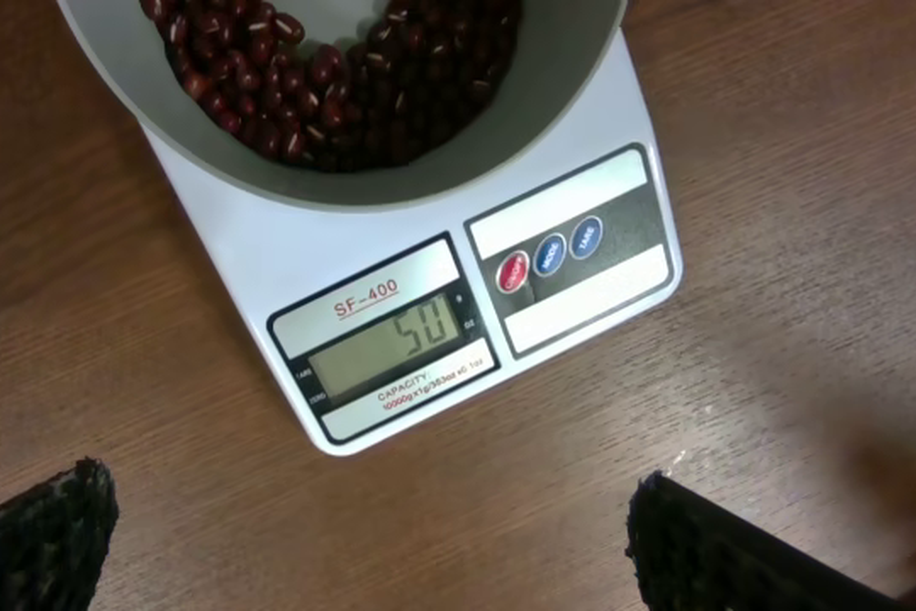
How far must the end effector move forward until its tips are level with the scale seen at column 584, row 314 in cm?
11.1 centimetres.

From the jaws, how far left or right is the scale seen at column 584, row 314 in cm?
Right: 7.5 centimetres.

